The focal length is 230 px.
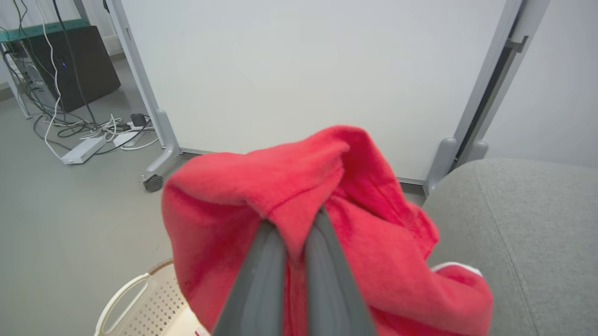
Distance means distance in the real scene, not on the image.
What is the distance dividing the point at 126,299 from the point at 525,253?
0.729 meters

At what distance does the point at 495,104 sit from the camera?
0.539m

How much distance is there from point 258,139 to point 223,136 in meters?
0.137

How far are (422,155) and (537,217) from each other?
1.421 ft

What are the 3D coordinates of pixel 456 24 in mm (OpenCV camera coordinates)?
(342, -305, 468)

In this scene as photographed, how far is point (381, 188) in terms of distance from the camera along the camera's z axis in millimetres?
108

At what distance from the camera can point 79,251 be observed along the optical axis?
629 mm

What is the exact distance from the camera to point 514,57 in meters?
0.473

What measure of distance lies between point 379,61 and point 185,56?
554mm

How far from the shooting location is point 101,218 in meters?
0.728

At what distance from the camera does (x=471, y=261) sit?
270 mm

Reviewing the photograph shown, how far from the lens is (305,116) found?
0.692m

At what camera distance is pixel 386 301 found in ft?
0.282

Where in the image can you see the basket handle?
(122, 299)

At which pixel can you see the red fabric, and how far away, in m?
[280,186], 0.079 m

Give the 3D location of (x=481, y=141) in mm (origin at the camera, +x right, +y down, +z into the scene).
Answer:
(503, -69, 601)

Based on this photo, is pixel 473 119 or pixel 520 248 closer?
pixel 520 248

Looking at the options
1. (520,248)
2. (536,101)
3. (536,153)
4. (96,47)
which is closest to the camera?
(520,248)
